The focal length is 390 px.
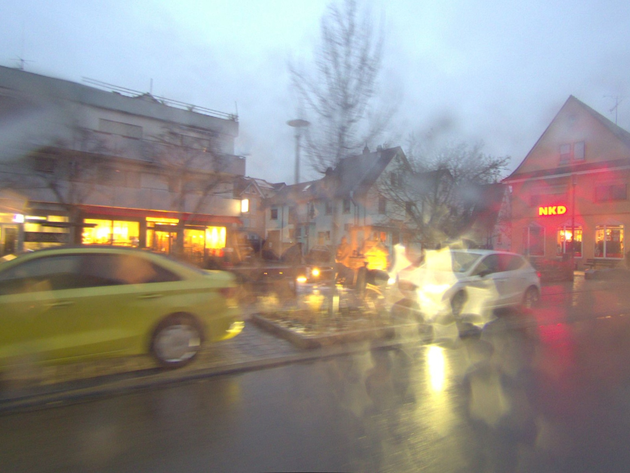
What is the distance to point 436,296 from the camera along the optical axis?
307 inches

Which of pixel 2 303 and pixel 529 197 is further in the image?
pixel 529 197

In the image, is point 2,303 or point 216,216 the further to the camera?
point 216,216

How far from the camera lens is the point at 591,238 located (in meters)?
29.5

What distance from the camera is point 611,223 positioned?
28.4m

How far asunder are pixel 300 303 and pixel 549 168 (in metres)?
31.5

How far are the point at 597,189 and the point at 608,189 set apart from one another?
757 millimetres

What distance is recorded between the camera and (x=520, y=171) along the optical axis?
3347 centimetres

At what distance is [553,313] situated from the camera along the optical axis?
890 cm

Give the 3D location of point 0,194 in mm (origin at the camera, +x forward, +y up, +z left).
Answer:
(19405, 2024, 15935)

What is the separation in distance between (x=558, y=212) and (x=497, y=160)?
1981 cm

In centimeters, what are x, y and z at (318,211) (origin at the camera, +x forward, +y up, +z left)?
(4070, 255, -33)

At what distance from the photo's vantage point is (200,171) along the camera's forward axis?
26606mm

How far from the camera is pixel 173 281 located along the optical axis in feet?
15.6

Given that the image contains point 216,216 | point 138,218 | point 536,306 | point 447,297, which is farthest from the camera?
point 216,216

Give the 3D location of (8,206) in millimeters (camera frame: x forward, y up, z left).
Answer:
(20407, 1531, 16376)

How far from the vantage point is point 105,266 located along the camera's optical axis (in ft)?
14.6

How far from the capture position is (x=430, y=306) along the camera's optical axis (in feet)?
25.5

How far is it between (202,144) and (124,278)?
536 cm

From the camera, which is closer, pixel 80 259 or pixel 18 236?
pixel 80 259

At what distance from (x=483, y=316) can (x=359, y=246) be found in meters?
6.94

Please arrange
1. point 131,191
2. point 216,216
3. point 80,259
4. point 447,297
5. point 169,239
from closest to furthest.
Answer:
point 80,259, point 447,297, point 169,239, point 131,191, point 216,216

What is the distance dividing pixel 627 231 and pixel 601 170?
15.1ft
